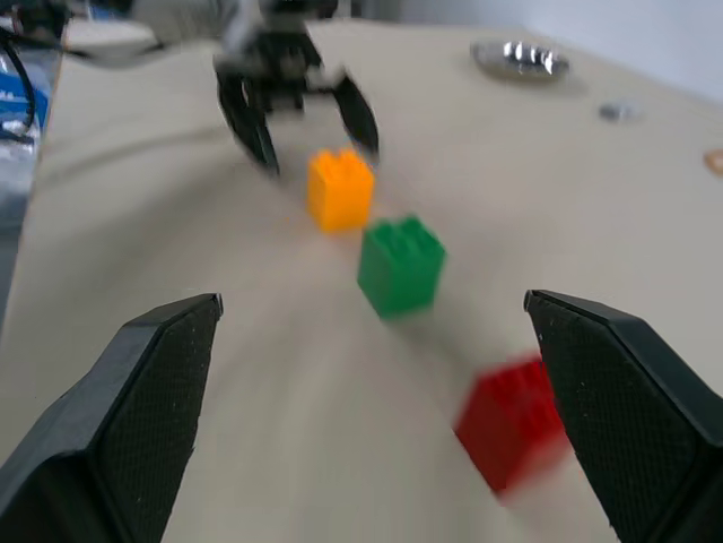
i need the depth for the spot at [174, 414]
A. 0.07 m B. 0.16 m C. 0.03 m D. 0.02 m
A

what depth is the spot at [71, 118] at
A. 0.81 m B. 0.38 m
B

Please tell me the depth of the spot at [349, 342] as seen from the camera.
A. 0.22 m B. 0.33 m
A

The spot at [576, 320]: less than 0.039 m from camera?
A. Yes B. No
B

